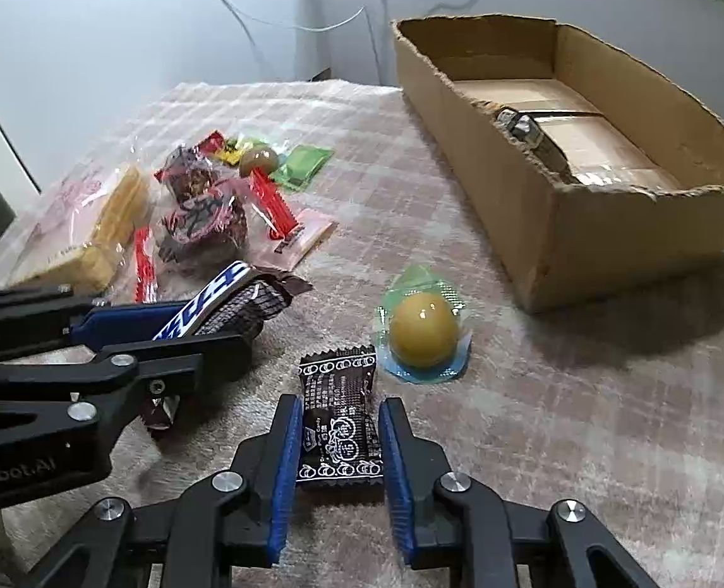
Query: which is deeper the point at (x=41, y=548) or the point at (x=83, y=204)
Result: the point at (x=83, y=204)
Query: Under 9 cm from the camera, the point at (x=301, y=273)? (Y/N)
Result: N
Query: How much distance separates the camera from the round yellow sweet at pixel (x=423, y=330), in cm?
Result: 13.4 cm
Query: What's the distance to the small dark candy packet at pixel (x=339, y=422) from the camera position, in cm?
Result: 11.9 cm
Query: What is the distance between the camera and the point at (x=260, y=558), in cm?
Result: 6.1 cm
Query: How far does the point at (x=420, y=172) sit from the point at (x=378, y=123), in cm?
Result: 7.3 cm
Query: Taking 4 cm as the threshold, is the point at (x=43, y=413) beyond it from the camera? (Y/N)
Result: Y
